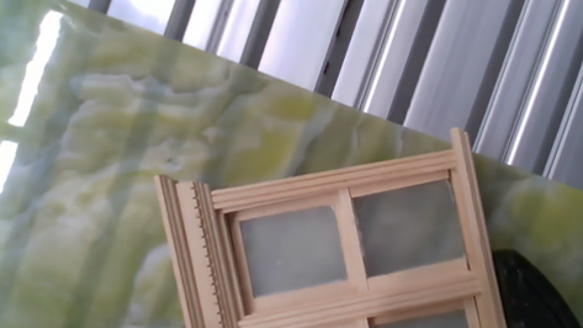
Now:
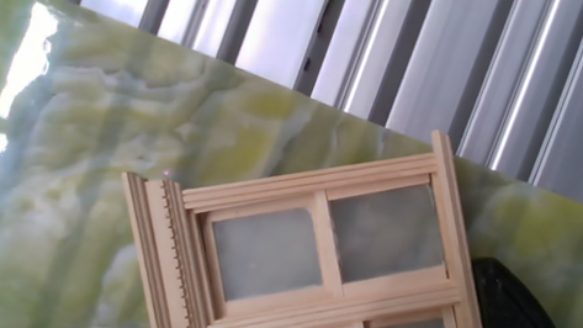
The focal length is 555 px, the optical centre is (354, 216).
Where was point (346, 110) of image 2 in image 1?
[366, 110]
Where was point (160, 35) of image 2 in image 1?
[185, 42]
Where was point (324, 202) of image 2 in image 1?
[348, 200]
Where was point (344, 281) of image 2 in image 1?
[369, 276]
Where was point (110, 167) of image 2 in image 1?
[139, 170]
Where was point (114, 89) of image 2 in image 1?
[141, 95]
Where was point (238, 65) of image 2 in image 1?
[261, 70]
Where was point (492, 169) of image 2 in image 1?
[508, 164]
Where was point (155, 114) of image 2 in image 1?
[182, 118]
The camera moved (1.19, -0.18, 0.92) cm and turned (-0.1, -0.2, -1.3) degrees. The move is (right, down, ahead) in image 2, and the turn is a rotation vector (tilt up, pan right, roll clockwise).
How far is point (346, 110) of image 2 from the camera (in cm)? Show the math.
In image 1: (366, 110)
Lens distortion: small
Without the rotation = (366, 110) rotated by (0.1, 0.2, 1.3) degrees = (370, 109)
Shift in x = 370 - 346 = 24 px
Pixels from centre = 370 - 354 = 16 px
Depth = (focal length · move right - pixels from centre · move ahead) / shift = (555 · 1.19 - 16 · 0.92) / 24 = (660.45 - 14.72) / 24 = 645.73 / 24 = 26.9 cm
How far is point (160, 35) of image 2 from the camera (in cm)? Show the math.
In image 1: (185, 42)
Lens distortion: small
Without the rotation = (185, 42) rotated by (0.1, 0.2, 1.3) degrees = (191, 37)
Shift in x = 191 - 160 = 31 px
Pixels from centre = 191 - 354 = -163 px
Depth = (focal length · move right - pixels from centre · move ahead) / shift = (555 · 1.19 - (-163) · 0.92) / 31 = (660.45 - (-149.96)) / 31 = 810.41 / 31 = 26.1 cm
